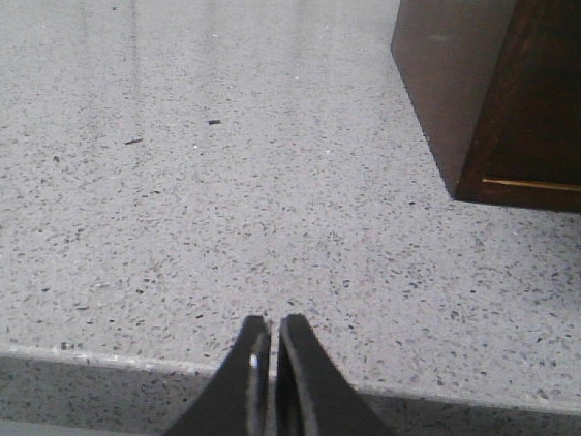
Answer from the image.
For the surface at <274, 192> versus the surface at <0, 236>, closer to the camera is the surface at <0, 236>.
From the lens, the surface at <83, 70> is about 37.3 cm away.
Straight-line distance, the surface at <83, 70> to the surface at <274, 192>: 20.7 cm.
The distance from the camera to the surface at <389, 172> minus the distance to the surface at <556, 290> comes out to 7.0 cm.
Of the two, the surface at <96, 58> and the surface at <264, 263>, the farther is the surface at <96, 58>.
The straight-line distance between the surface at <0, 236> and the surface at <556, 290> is 23.4 cm.
